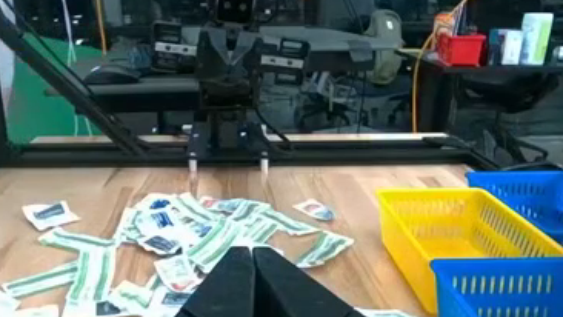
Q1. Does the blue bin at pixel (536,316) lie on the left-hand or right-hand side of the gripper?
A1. Should be right.

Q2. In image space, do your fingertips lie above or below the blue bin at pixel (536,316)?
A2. The fingertips appear above the blue bin at pixel (536,316) in the picture.

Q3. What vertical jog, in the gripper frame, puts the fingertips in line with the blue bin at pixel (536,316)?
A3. It's 17.3 centimeters down in the gripper's frame.

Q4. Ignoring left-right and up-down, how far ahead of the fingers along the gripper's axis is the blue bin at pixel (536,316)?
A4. Still 21.9 centimeters.

